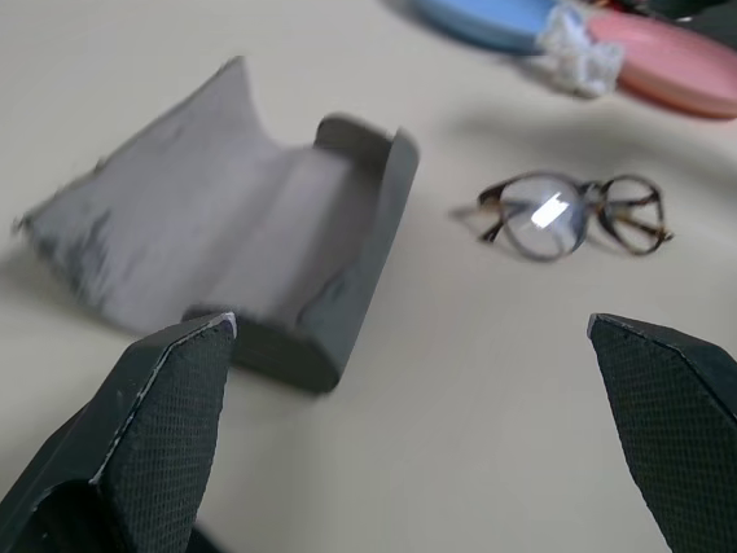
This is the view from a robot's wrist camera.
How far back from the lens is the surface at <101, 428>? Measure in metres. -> ~0.061 m
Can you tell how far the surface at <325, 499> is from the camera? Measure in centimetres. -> ~14.6 cm
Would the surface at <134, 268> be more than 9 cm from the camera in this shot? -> yes
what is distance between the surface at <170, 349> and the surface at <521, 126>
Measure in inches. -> ~13.4 in
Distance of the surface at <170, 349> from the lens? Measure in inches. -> ~2.9 in
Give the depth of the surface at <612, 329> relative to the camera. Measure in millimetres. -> ~94 mm
